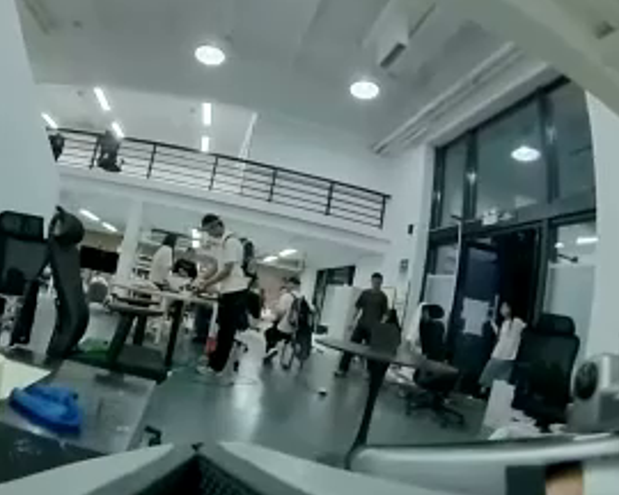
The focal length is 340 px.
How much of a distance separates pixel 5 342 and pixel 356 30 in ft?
22.232

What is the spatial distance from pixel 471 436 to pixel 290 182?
219.49 inches

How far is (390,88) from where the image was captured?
6.992m

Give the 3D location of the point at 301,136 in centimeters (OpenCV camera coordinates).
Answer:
(-11.2, -242.0, 759.2)

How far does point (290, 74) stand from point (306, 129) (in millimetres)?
1238

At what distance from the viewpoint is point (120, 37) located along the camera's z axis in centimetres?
569.7

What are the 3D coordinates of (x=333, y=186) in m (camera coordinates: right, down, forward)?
(0.529, -1.291, 7.605)

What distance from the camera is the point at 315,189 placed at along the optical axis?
24.669 feet

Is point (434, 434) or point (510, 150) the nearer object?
point (434, 434)

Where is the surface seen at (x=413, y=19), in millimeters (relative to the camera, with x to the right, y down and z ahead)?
(1734, -3401, 4992)

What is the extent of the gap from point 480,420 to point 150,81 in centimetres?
841.7

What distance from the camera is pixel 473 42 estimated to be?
5.300 meters

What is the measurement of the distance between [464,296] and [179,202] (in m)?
5.388

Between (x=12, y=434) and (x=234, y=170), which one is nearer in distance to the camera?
(x=12, y=434)

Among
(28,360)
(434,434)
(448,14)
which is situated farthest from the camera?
(448,14)

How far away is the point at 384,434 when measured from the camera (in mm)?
2908

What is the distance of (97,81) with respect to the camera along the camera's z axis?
6.463m

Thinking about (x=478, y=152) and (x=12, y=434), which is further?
(x=478, y=152)

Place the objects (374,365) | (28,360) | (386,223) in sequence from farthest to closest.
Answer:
(386,223) → (374,365) → (28,360)

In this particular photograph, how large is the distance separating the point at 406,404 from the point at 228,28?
6700mm

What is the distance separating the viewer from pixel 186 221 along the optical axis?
21.733 ft

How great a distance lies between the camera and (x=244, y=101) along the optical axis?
7.407 m

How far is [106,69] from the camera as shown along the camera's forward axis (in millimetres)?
6307
